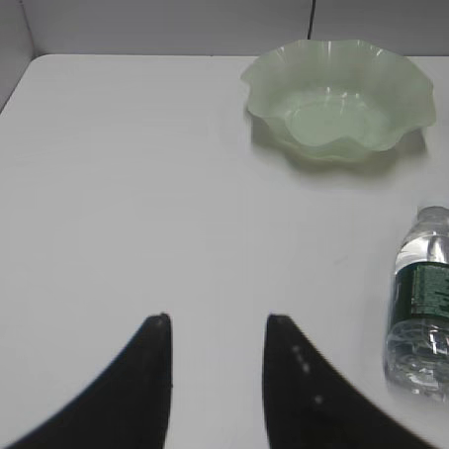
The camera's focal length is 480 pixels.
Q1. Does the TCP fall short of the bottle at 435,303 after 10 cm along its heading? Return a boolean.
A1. True

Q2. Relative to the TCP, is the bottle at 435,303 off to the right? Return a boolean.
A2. True

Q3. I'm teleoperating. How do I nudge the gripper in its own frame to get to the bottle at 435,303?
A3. Right 15.9 cm, then down 10.5 cm, then forward 20.6 cm

